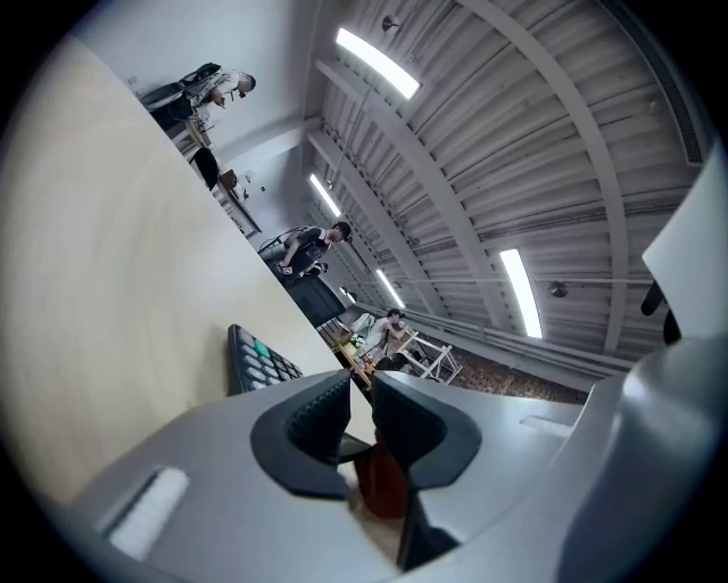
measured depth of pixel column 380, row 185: 3.07 m
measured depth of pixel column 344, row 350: 1.50 m
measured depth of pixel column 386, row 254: 4.77 m
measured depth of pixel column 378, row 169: 2.81 m
